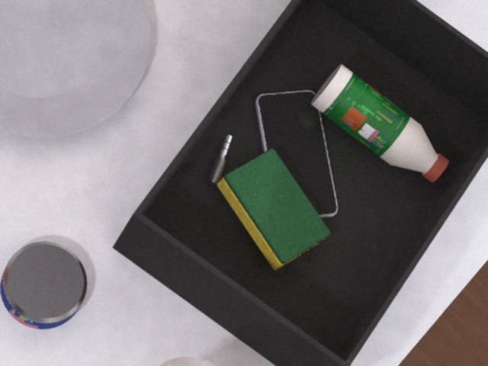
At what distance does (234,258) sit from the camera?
2038 millimetres

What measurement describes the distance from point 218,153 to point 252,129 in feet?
0.159

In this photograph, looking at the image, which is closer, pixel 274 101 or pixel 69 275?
pixel 69 275

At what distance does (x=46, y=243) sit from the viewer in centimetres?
196.3

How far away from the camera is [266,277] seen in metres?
2.039

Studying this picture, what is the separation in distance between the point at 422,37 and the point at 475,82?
0.077m

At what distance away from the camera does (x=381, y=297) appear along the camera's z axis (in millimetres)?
1989

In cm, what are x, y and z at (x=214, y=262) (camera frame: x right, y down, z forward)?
(-3.1, 8.3, 203.1)

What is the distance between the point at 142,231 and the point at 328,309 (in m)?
0.240

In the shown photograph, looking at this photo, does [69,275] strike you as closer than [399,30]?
Yes

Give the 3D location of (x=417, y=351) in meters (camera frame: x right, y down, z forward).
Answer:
(0.253, 0.246, 2.829)

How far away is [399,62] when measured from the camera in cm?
215.2

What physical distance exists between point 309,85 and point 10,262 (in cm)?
39.7

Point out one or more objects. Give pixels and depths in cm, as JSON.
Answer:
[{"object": "phone", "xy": [299, 144], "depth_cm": 208.5}, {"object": "sponge", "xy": [273, 209], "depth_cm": 202.4}]

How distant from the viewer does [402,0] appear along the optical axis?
6.734ft

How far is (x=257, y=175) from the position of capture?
203.2cm

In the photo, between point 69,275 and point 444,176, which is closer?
point 69,275

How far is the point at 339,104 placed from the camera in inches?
81.14
